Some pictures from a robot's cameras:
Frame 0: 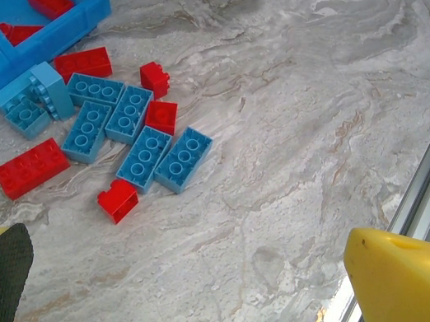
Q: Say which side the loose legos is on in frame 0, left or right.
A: left
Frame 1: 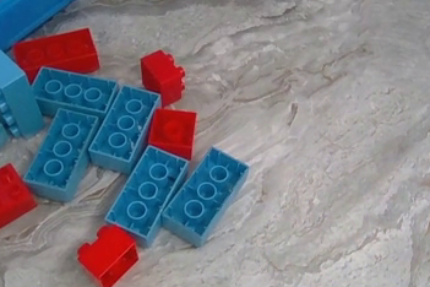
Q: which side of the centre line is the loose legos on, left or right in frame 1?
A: left
